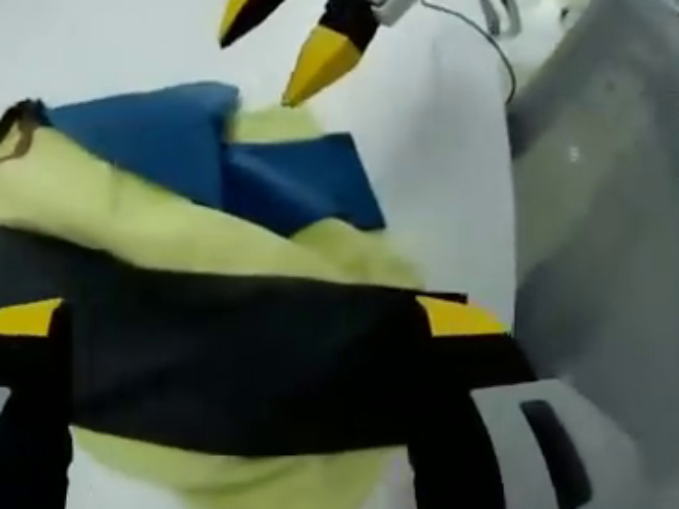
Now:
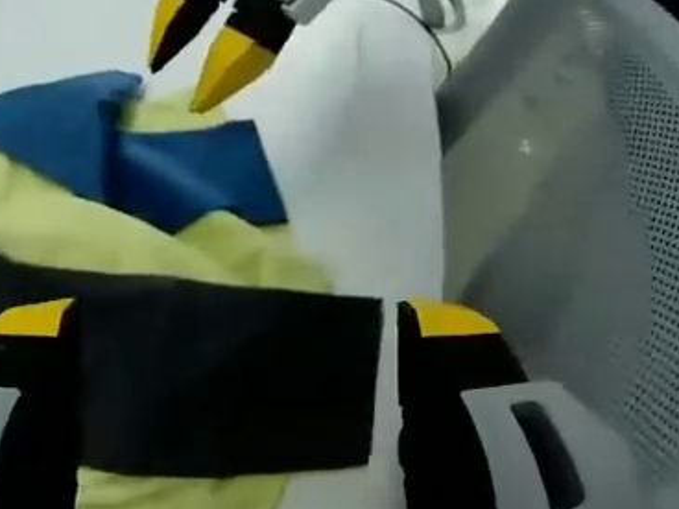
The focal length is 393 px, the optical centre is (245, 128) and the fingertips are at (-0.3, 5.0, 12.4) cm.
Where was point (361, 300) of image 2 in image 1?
[449, 295]
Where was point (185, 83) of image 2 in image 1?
[275, 82]
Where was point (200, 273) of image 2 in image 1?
[316, 273]
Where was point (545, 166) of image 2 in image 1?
[599, 180]
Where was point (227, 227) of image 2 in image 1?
[338, 232]
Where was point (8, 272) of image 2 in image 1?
[124, 275]
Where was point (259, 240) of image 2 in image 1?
[364, 243]
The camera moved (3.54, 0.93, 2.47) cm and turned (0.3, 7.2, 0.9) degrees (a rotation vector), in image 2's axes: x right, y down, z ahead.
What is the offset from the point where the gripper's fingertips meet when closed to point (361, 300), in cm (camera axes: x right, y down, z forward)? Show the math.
In image 1: (449, 295)
Lens distortion: too large to triangulate
Depth ~ 17.6 cm
Right of the camera ~ 5.8 cm
Down from the camera ~ 8.5 cm
Offset = (right, down, depth) - fingertips = (5.8, 8.5, 17.6) - (-0.3, 5.0, 12.4) = (6.1, 3.5, 5.2) cm
Between the fingers? no
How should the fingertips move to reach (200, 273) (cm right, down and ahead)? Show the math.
In image 1: (316, 273)
Lens distortion: too large to triangulate
Depth ~ 18.8 cm
Right of the camera ~ -2.3 cm
Down from the camera ~ 7.3 cm
Offset = (right, down, depth) - fingertips = (-2.3, 7.3, 18.8) - (-0.3, 5.0, 12.4) = (-2.0, 2.3, 6.4) cm
Between the fingers? no
